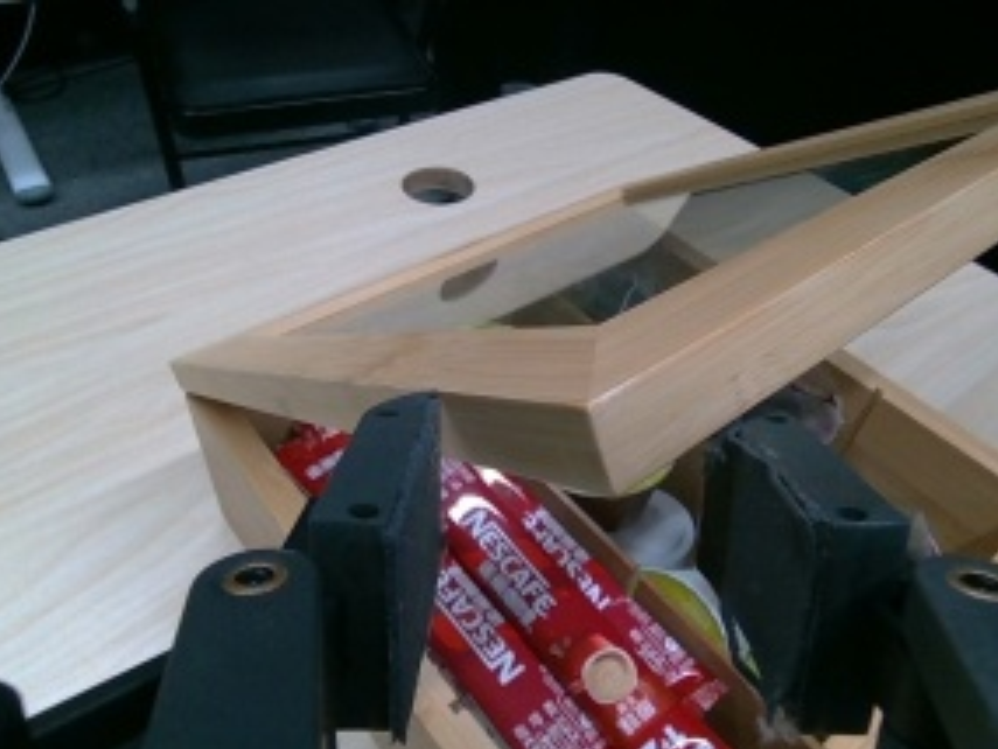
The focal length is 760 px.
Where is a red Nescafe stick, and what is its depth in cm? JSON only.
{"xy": [551, 736], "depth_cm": 20.3}
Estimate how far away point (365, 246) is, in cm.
46.7
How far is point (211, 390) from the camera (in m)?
0.245
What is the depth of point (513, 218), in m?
0.500
